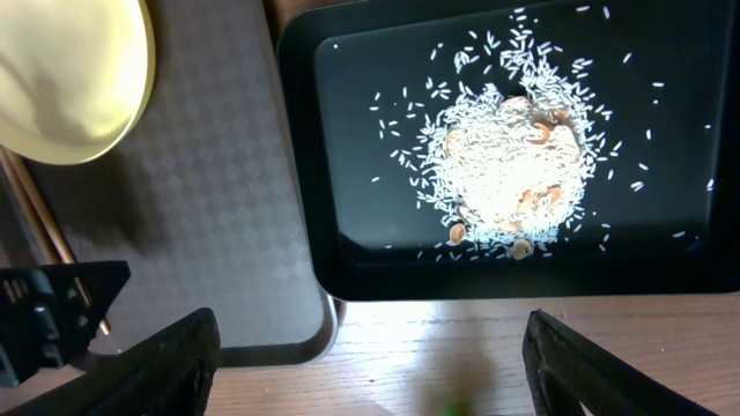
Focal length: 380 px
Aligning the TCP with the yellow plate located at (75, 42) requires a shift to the left.
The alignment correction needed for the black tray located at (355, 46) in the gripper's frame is 0.9 centimeters to the left and 6.4 centimeters up.
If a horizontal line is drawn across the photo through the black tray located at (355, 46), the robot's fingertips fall below it.
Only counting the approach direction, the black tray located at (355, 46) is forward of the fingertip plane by 20.0 centimeters.
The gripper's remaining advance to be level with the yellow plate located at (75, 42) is 23.7 centimeters.
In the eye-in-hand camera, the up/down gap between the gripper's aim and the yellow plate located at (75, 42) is 6.7 centimeters up.
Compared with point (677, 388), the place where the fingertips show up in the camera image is higher.
